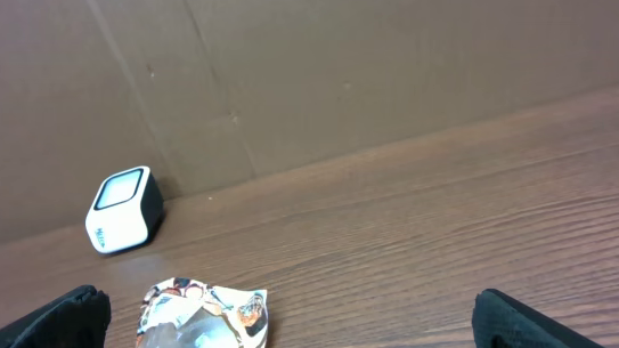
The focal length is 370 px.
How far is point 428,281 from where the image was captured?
339mm

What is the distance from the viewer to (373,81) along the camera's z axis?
1.912ft

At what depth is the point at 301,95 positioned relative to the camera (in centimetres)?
59.7

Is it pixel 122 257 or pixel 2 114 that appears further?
pixel 2 114

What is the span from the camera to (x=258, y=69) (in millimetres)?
581

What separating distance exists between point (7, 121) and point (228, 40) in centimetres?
43.9

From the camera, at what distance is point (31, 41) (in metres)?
0.574

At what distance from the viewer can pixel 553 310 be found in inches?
11.01

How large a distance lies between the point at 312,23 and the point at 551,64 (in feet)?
1.190

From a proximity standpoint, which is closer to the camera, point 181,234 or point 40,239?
point 181,234

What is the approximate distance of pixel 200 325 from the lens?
0.319m

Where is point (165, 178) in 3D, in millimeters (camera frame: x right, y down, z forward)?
(-264, 8, 671)

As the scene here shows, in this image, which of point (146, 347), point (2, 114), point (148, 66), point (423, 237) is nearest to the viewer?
point (146, 347)

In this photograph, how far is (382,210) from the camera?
0.461 meters

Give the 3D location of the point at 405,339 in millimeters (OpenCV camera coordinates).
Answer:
(75, 130, 293)

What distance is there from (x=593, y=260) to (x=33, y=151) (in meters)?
0.832

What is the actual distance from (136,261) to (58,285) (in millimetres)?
124

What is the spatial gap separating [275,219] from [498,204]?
0.277m

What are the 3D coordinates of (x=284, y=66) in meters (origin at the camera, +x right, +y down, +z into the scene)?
(-0.040, -0.168, 0.578)

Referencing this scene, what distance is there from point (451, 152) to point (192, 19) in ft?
1.421

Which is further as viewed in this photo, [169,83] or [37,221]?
[37,221]

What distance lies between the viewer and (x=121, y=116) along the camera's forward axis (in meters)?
0.624

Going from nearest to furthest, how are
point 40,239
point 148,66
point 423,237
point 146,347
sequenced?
point 146,347 → point 423,237 → point 148,66 → point 40,239
